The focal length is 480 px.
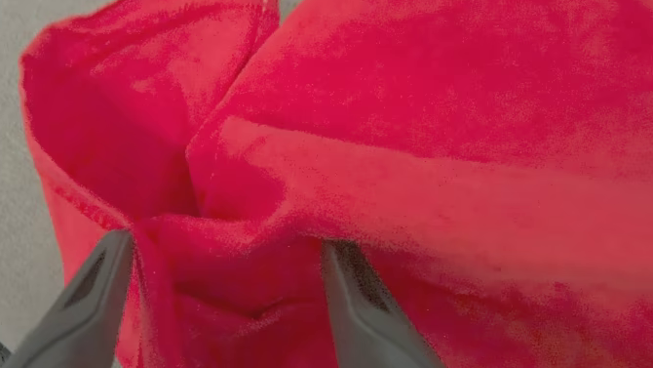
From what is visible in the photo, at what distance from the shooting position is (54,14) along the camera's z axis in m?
0.23

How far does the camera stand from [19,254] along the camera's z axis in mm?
219

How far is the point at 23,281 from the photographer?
0.22 m

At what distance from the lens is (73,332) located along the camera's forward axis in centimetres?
7.6

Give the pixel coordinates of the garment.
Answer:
[474, 102]
